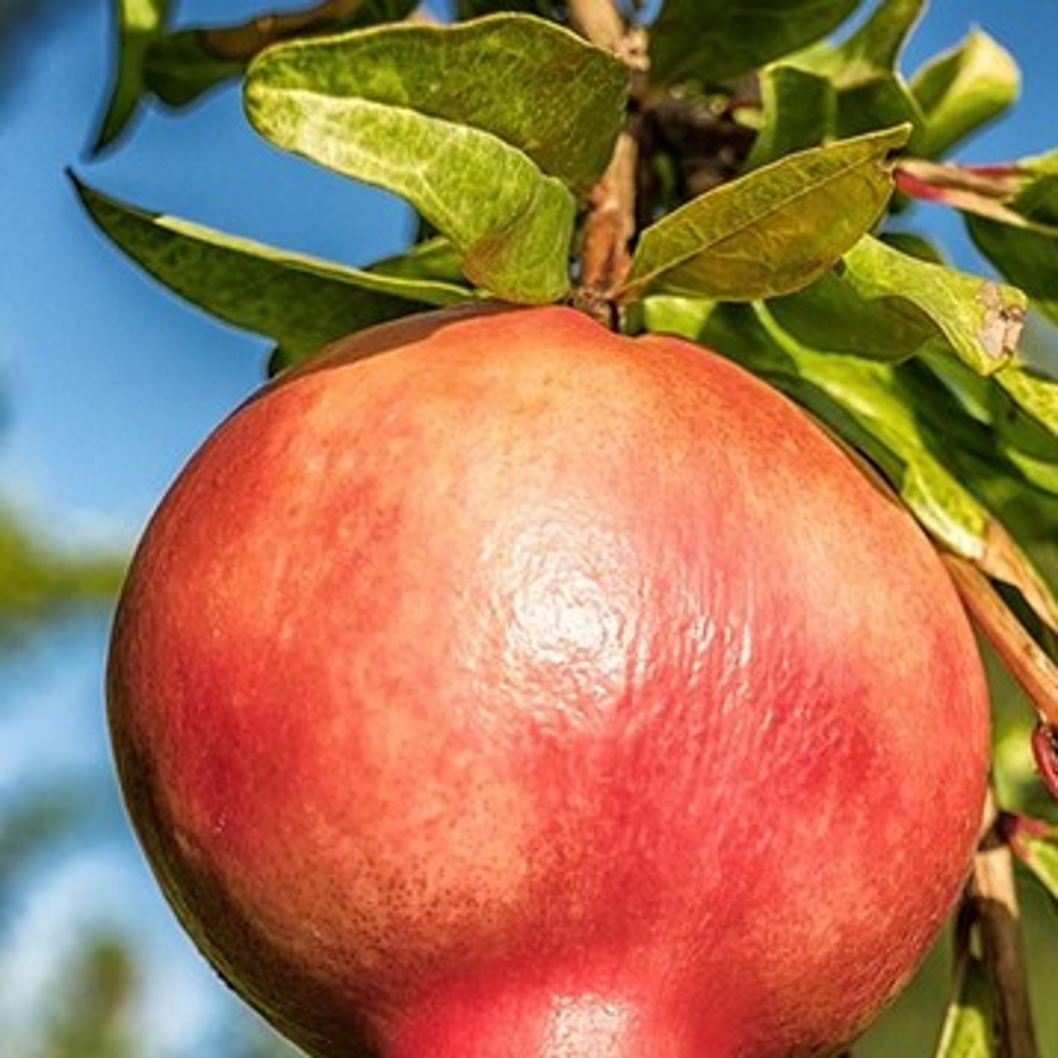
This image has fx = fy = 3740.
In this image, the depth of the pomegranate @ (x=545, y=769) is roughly 0.34 meters.
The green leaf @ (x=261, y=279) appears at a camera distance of 0.41 meters.
